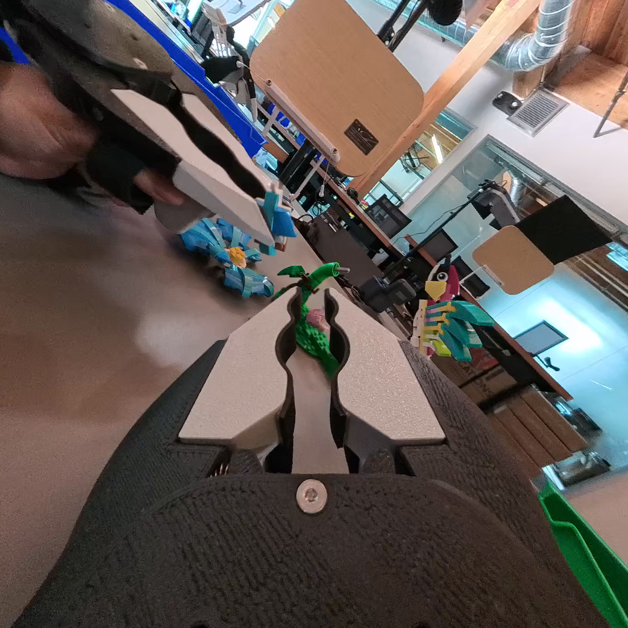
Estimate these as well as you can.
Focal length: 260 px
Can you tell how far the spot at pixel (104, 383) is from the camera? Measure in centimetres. 13.0
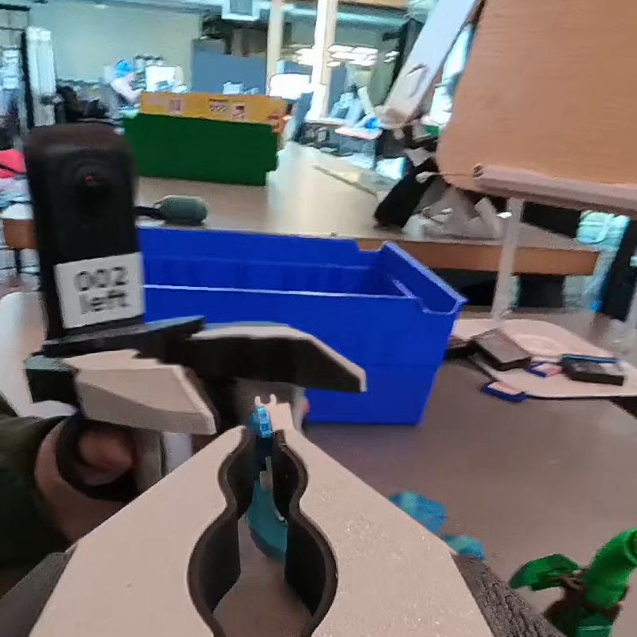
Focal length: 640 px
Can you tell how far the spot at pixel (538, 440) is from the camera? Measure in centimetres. 50.3
